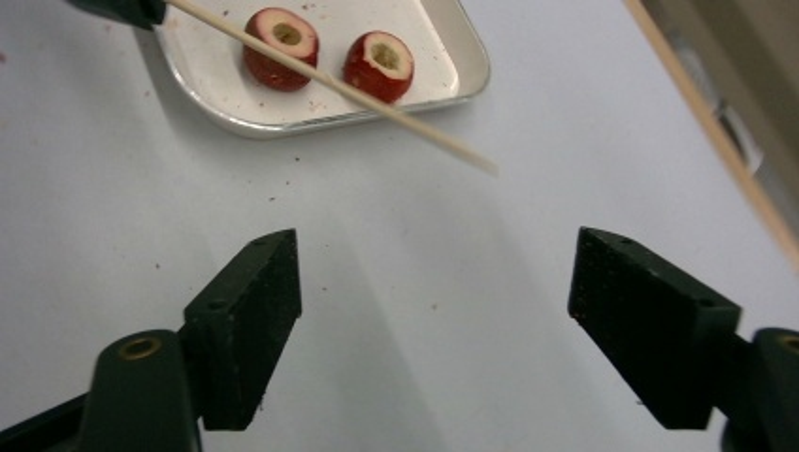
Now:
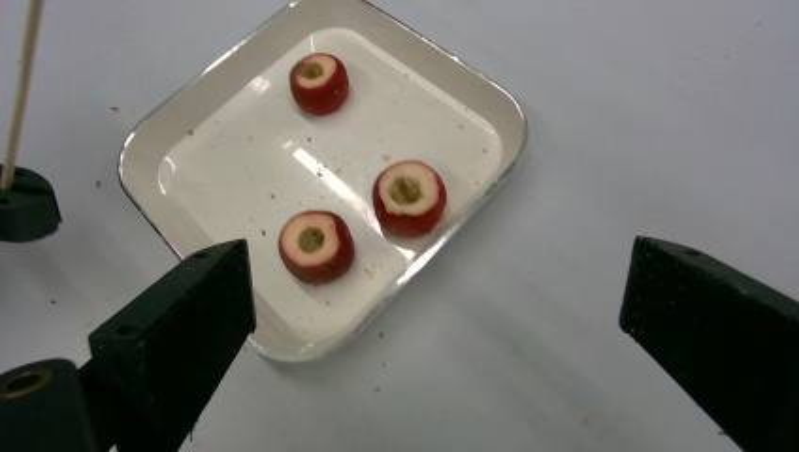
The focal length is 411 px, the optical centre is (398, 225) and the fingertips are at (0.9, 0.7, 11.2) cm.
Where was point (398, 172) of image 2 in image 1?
[386, 40]
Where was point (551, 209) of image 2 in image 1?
[471, 153]
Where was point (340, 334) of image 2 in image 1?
[265, 129]
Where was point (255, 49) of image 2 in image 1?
out of view
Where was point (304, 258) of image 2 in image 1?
[273, 42]
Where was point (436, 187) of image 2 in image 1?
[410, 69]
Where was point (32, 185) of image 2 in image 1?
out of view
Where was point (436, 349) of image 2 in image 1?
[340, 195]
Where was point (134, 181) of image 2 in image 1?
out of view
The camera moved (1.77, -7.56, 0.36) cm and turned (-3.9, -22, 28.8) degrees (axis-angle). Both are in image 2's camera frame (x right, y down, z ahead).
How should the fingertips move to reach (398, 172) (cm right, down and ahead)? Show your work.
In image 1: (386, 40)
Lens distortion: small
With the camera's turn undone = (386, 40) rotated by (3.9, 22, -28.8) degrees = (442, -7)
Shift in y = -7 − 172 = -179 px
Pixels from centre = -7 − 225 = -232 px
Depth = (focal length × move down − pixels from centre × move ahead) / shift = (411 × (-7.56) − (-232) × 0.36) / (-179) = (-3107.16 − (-83.52)) / (-179) = -3023.64 / (-179) = 16.9 cm
Right of the camera = (x − centre x) × depth / focal length = (398 − 398) × 16.9 / 411 = 0.0 cm
Down from the camera = (y − centre y) × depth / focal length = (172 − 225) × 16.9 / 411 = -2.2 cm
From the fingertips = (right, down, depth) − fingertips = (0.0, -2.2, 16.9) − (0.9, 0.7, 11.2) = (-0.9, -2.9, 5.7) cm
Between the fingers? no
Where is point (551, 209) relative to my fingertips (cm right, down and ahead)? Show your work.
In image 1: (471, 153)
Lens distortion: small
With the camera's turn undone = (471, 153) rotated by (3.9, 22, -28.8) degrees = (588, 39)
Shift in y = 39 − 209 = -170 px
Pixels from centre = 39 − 225 = -186 px
Depth = (focal length × move down − pixels from centre × move ahead) / shift = (411 × (-7.56) − (-186) × 0.36) / (-170) = (-3107.16 − (-66.96)) / (-170) = -3040.2 / (-170) = 17.9 cm
Right of the camera = (x − centre x) × depth / focal length = (551 − 398) × 17.9 / 411 = 6.7 cm
Down from the camera = (y − centre y) × depth / focal length = (209 − 225) × 17.9 / 411 = -0.7 cm
From the fingertips = (right, down, depth) − fingertips = (6.7, -0.7, 17.9) − (0.9, 0.7, 11.2) = (5.8, -1.4, 6.7) cm
Between the fingers? no
